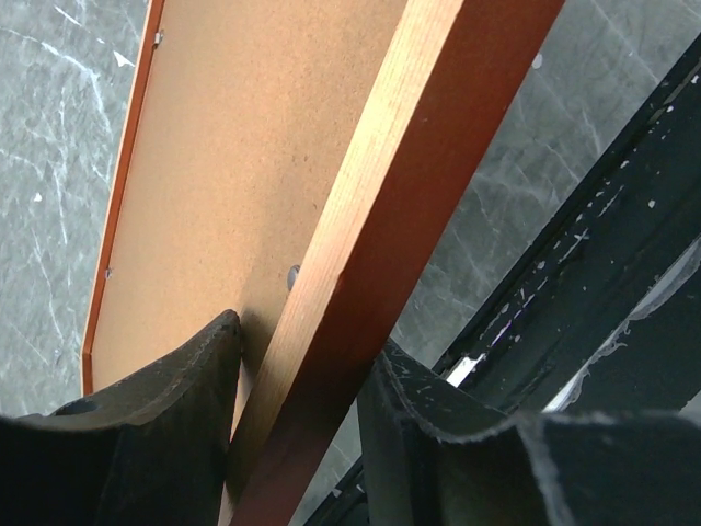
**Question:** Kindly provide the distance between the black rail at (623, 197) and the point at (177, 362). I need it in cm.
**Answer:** 30.8 cm

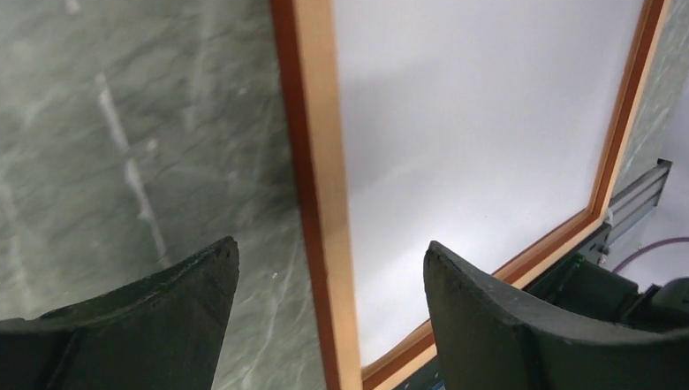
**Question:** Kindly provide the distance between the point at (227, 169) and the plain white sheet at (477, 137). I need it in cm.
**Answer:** 16.0 cm

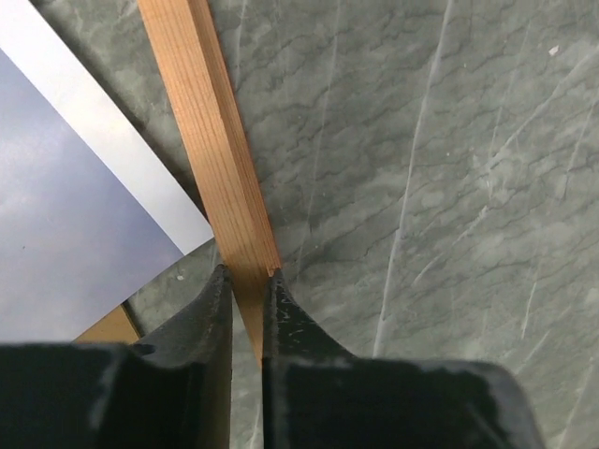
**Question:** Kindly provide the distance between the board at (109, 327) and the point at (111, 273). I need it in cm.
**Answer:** 2.3 cm

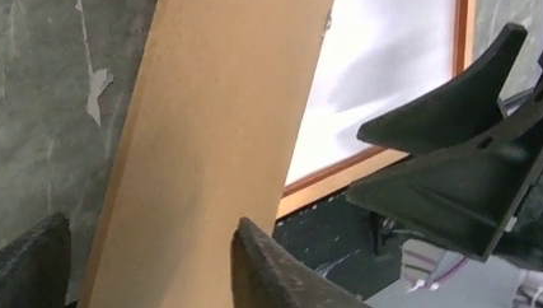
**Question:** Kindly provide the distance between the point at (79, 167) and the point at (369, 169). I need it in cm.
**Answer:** 27.3 cm

